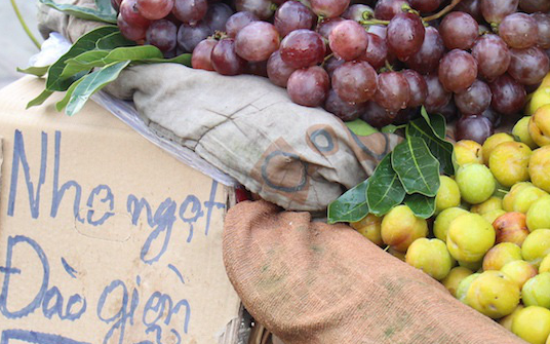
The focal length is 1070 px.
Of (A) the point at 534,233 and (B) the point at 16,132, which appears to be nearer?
(A) the point at 534,233

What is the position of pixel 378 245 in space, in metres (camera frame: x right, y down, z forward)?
(0.15, 0.10, 1.51)

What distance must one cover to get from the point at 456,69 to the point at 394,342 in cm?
45

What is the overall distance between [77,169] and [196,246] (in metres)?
0.24

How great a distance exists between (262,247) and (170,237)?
212 millimetres

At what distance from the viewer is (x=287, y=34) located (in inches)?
61.0

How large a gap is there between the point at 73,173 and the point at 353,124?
467mm

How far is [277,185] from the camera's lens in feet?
4.98

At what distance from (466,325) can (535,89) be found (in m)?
0.57

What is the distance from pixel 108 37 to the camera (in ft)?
5.51

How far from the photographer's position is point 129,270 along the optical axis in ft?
5.47

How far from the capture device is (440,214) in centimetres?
152

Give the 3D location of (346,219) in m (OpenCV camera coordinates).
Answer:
(0.10, 0.07, 1.49)

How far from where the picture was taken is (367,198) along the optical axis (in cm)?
149

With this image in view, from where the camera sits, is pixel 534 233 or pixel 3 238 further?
pixel 3 238

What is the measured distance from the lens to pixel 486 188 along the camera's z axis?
1533 millimetres

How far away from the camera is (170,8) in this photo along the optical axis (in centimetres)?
162

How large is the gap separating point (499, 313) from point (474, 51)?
1.34ft

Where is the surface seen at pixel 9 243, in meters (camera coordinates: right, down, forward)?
(-0.44, 0.12, 1.76)

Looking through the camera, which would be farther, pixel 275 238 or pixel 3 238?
pixel 3 238

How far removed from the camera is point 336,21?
154cm
